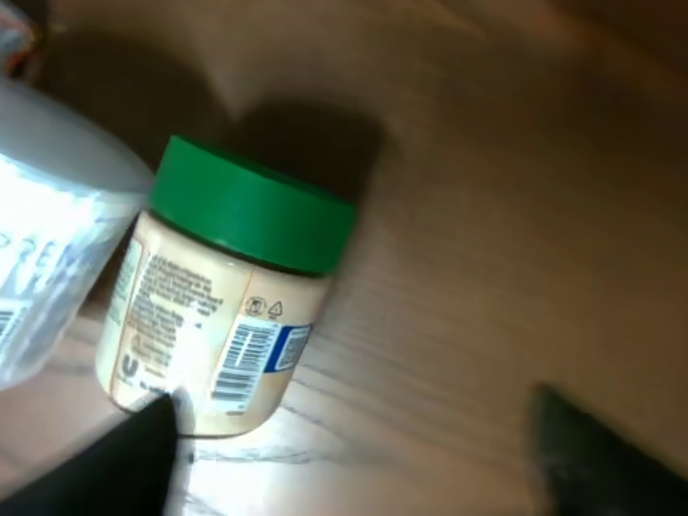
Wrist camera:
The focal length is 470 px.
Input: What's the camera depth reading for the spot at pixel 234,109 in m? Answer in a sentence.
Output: It's roughly 0.186m from the lens.
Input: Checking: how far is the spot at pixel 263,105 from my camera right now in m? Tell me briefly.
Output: Roughly 0.186m.
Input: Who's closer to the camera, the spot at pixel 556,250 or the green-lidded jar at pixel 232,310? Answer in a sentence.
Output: The green-lidded jar at pixel 232,310 is the nearer one.
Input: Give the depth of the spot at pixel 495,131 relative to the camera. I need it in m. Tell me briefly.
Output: 0.185m from the camera.
